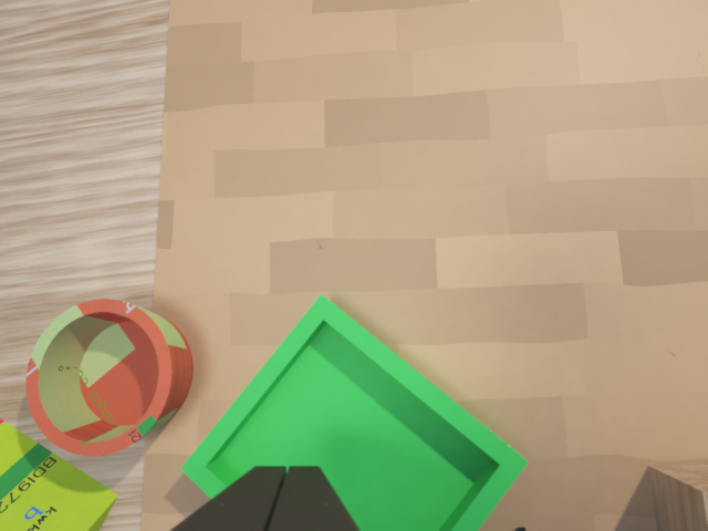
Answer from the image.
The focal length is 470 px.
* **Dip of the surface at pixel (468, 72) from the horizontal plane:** 0 deg
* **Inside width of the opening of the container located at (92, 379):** 0.04 metres
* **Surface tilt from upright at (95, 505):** 45 deg
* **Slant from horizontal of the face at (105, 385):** 0 deg
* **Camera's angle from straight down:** 11 deg
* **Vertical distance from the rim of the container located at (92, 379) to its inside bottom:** 0.02 metres
